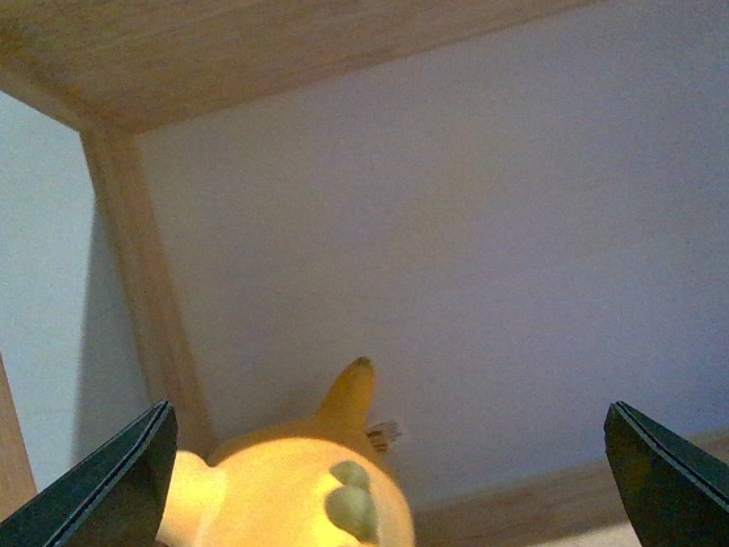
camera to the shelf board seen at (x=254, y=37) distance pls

32.5 cm

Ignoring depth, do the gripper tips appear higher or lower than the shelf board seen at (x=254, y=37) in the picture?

lower

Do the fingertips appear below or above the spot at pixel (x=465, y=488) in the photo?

above

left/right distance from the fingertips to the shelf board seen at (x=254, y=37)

6.5 cm left

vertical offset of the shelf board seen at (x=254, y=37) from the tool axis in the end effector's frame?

5.1 cm up

